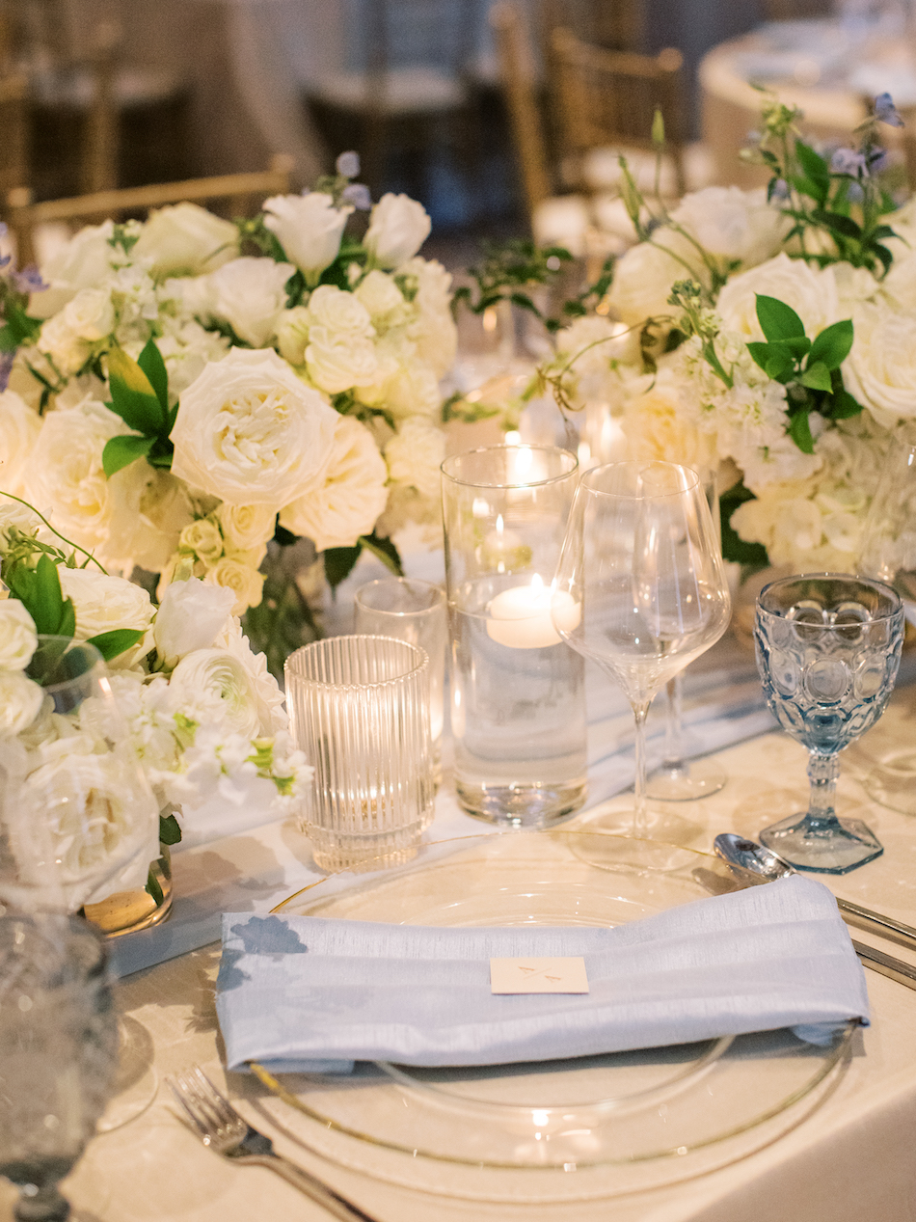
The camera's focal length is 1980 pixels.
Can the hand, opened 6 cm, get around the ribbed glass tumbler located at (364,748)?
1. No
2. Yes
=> 1. No
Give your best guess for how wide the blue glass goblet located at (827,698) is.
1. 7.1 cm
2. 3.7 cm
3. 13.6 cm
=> 1. 7.1 cm
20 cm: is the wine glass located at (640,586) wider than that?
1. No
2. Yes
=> 1. No
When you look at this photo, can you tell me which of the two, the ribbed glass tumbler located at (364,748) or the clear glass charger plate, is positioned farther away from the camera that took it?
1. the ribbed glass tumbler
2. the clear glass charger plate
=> 1. the ribbed glass tumbler
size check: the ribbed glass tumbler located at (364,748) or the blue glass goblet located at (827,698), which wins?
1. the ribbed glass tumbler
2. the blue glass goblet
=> 2. the blue glass goblet
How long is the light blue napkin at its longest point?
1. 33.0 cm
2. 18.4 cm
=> 1. 33.0 cm
